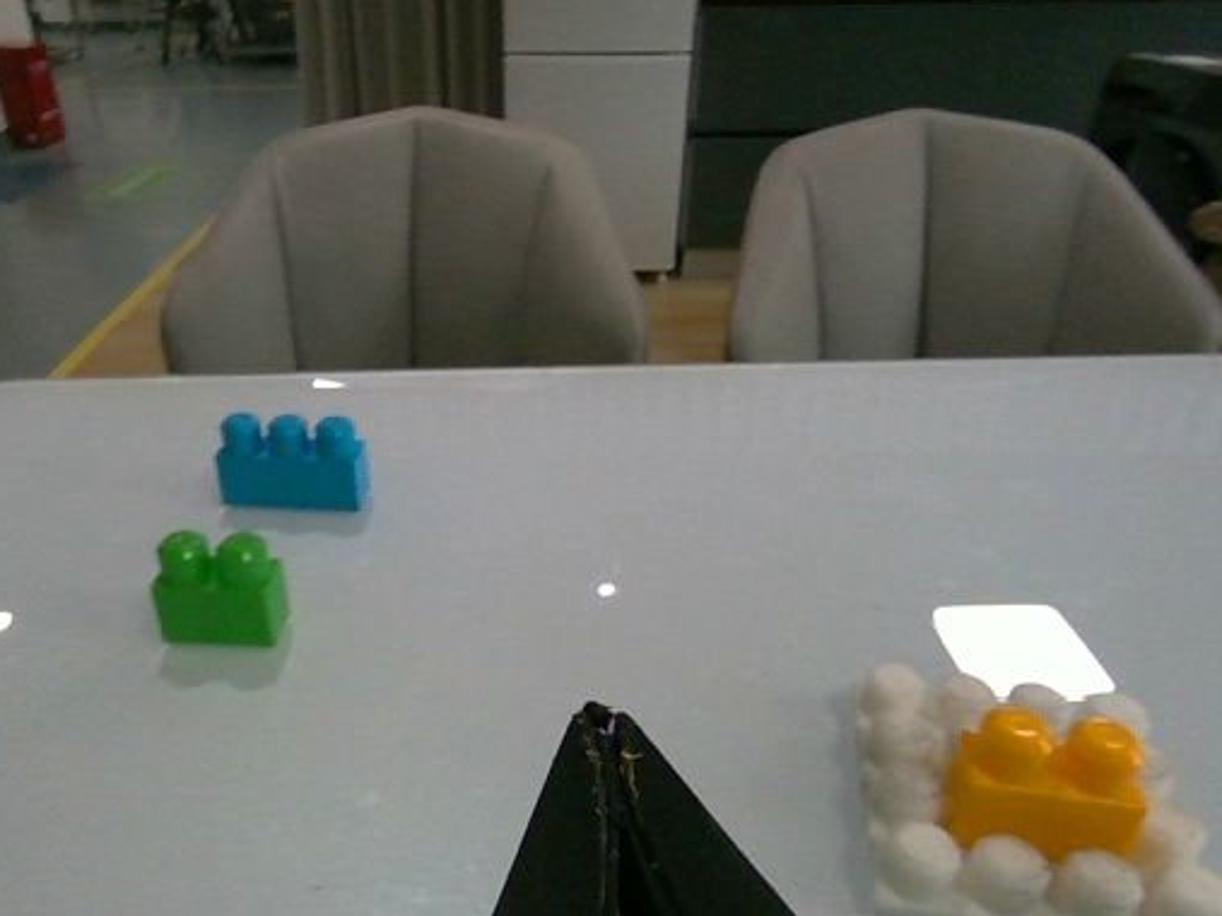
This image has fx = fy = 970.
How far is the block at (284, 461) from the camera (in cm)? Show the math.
True span ≈ 9.9 cm
Edges: (217, 458), (367, 465)
Apparent span = √((367 - 217)² + (465 - 458)²) = 150 px
Depth = focal length × true span / apparent span = 970 × 9.9 / 150 = 64.0 cm
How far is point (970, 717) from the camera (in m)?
0.430
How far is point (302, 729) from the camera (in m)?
0.469
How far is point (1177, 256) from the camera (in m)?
0.931
